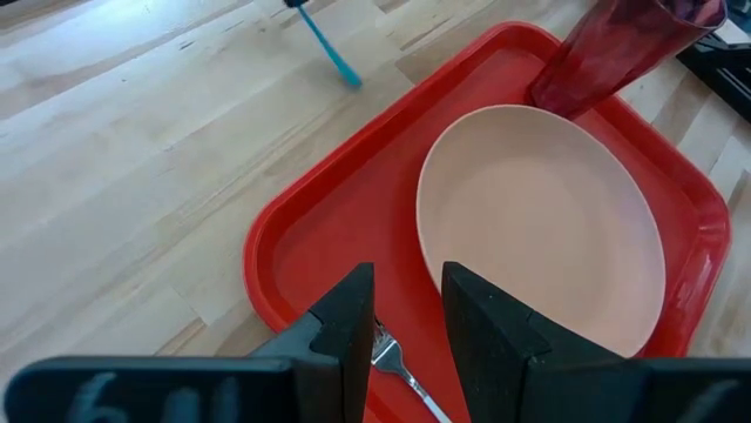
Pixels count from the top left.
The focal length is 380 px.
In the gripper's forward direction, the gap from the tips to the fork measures 14.2 cm.
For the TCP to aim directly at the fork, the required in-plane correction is 0.3 cm to the left and 15.3 cm down.
